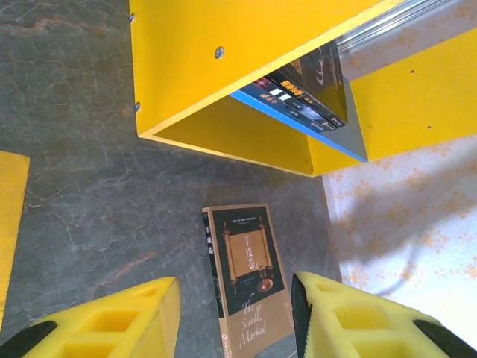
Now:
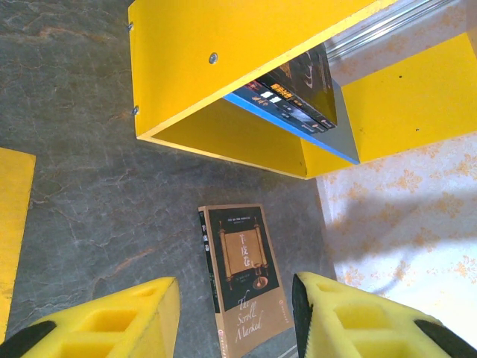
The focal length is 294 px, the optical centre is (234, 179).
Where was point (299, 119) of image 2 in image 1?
[309, 117]
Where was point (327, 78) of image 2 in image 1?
[338, 74]
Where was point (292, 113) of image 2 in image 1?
[301, 111]
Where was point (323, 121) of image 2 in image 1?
[333, 119]
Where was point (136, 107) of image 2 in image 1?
[137, 103]
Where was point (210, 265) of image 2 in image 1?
[214, 268]
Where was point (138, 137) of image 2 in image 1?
[139, 135]
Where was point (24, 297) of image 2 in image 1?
[18, 307]
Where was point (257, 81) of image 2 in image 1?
[266, 78]
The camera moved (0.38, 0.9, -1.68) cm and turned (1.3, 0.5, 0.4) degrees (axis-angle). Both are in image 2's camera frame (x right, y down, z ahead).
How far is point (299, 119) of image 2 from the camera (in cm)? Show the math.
Same point in image 1: (309, 117)
Lens distortion: small
Without the rotation = (309, 117) rotated by (-1.3, -0.5, -0.4) degrees = (306, 124)
Parallax in x = 306 − 299 = 7 px, too small to triangulate
Depth ≈ 38.9 cm
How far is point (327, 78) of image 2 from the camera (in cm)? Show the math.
Same point in image 1: (338, 74)
Lens distortion: small
Without the rotation = (338, 74) rotated by (-1.3, -0.5, -0.4) degrees = (334, 81)
Parallax in x = 334 − 327 = 7 px, too small to triangulate
Depth ≈ 43.8 cm
